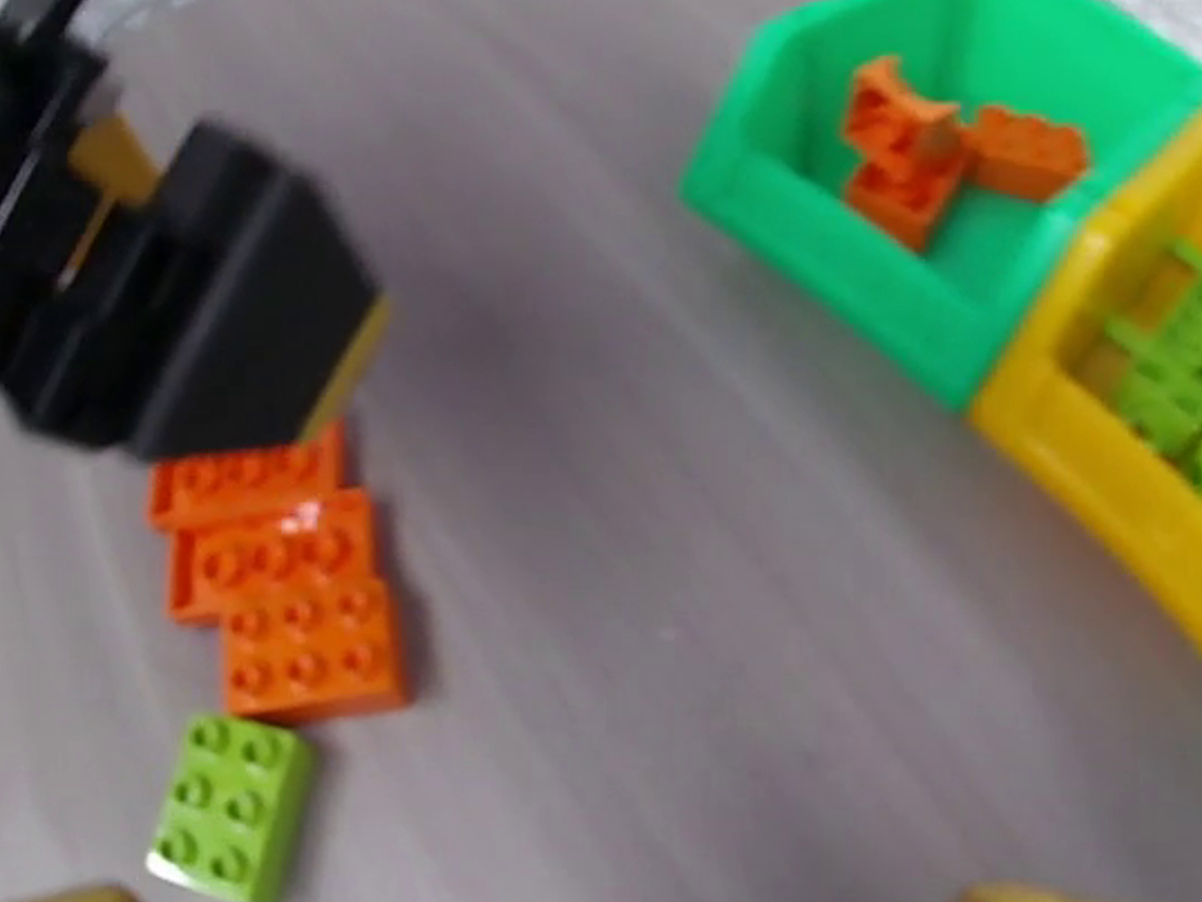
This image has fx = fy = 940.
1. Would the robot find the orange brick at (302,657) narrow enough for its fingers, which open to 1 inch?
No
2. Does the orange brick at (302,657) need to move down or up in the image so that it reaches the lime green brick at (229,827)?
Down
